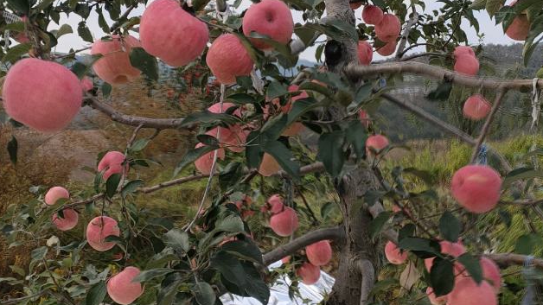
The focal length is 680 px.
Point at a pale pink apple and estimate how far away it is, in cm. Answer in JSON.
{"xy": [41, 94], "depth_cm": 82.4}
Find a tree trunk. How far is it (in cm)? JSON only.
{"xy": [356, 174], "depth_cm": 138.4}
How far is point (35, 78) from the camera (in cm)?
82.1
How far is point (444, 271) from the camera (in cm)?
81.9
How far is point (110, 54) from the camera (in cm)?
106.9
